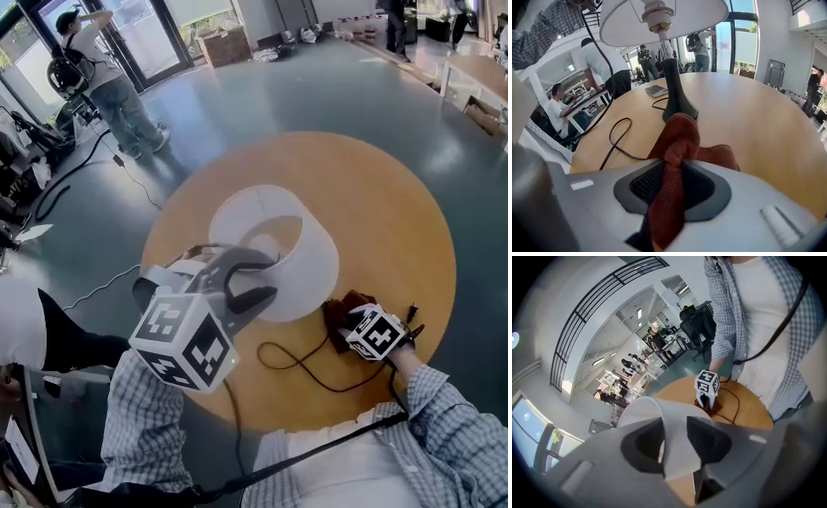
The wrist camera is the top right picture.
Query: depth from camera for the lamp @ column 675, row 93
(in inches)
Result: Depth: 6.5 inches.
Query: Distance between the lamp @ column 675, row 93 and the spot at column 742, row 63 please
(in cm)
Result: 401.0 centimeters or so.
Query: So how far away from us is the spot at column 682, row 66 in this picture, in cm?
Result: The depth is 349.2 centimeters.
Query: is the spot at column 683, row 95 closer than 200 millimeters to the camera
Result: Yes.
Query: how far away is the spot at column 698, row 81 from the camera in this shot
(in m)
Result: Its depth is about 0.406 meters.
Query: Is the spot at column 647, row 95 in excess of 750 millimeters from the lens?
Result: No.
